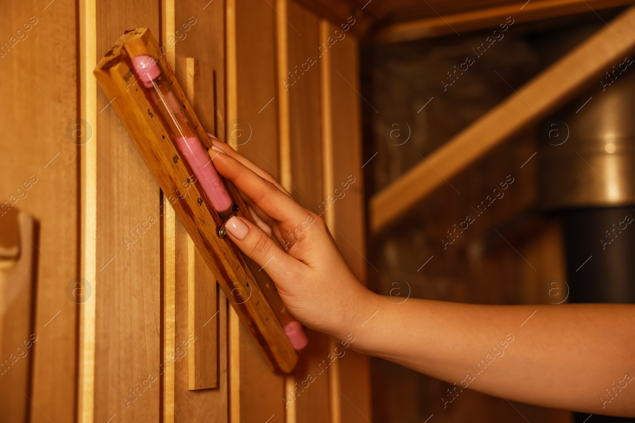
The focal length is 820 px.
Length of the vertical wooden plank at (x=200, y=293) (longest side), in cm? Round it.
About 31 centimetres
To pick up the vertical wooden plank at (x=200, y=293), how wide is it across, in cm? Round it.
About 3 centimetres
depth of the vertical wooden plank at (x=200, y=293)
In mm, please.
About 766 millimetres
